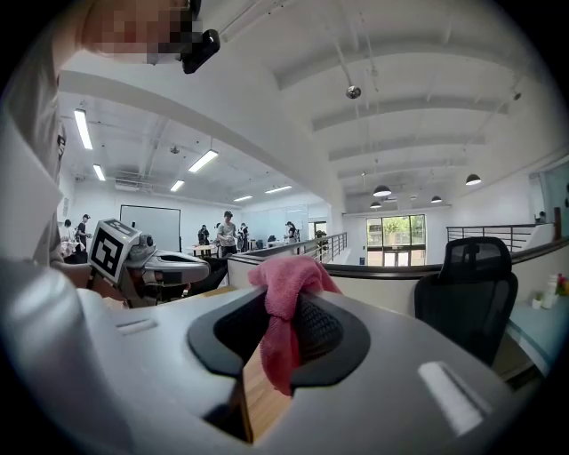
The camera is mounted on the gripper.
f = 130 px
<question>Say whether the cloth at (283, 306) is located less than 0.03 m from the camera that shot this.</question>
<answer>no</answer>
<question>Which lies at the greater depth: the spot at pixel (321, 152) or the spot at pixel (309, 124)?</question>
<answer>the spot at pixel (321, 152)</answer>
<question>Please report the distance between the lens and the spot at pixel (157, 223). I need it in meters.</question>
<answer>roughly 2.08 m</answer>
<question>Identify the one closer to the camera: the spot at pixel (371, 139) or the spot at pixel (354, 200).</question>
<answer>the spot at pixel (371, 139)</answer>
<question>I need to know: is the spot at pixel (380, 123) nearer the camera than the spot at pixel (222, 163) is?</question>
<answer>yes</answer>
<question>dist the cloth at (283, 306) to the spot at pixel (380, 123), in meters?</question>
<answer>roughly 4.29 m</answer>
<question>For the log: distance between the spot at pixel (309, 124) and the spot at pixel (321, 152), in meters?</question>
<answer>roughly 0.95 m</answer>
